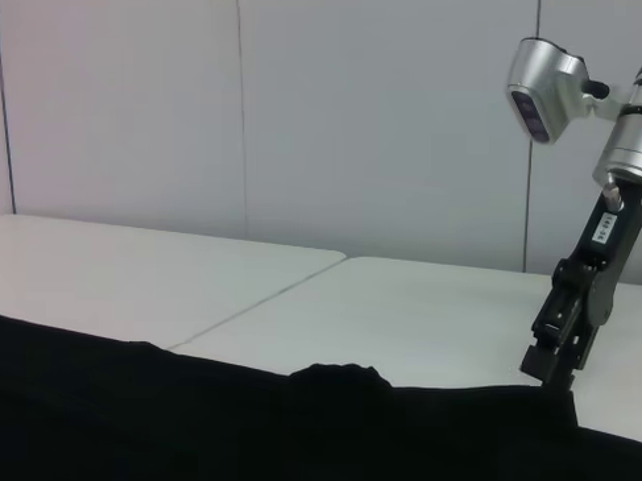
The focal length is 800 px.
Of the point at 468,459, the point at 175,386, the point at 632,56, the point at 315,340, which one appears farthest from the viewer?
the point at 632,56

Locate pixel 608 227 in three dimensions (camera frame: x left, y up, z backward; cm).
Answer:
(-18.5, 0.9, -51.4)

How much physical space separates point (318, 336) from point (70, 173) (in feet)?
1.912

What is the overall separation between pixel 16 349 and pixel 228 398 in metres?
0.197

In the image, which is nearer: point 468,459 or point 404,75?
point 468,459

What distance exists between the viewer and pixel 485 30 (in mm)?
834

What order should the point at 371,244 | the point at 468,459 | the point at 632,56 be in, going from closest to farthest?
the point at 468,459 < the point at 632,56 < the point at 371,244

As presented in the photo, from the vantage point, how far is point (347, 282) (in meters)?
0.813

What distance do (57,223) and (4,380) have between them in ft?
1.772

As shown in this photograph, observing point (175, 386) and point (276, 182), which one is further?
point (276, 182)

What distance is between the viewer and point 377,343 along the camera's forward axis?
648mm

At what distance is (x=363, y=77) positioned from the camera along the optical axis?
90.3 centimetres

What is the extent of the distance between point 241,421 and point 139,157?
62.3cm

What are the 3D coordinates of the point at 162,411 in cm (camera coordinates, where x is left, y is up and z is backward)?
(10.1, -11.0, -52.1)

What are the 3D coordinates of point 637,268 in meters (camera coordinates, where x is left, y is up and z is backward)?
(-0.327, -0.029, -0.823)

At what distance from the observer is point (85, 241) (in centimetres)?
98.5

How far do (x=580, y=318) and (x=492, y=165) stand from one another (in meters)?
0.367

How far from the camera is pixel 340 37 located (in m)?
0.905

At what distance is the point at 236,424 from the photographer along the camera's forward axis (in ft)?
1.645

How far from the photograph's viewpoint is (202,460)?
461 millimetres

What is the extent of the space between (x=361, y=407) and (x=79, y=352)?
0.788 feet

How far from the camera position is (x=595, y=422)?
1.678 feet

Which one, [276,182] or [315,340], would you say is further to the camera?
[276,182]
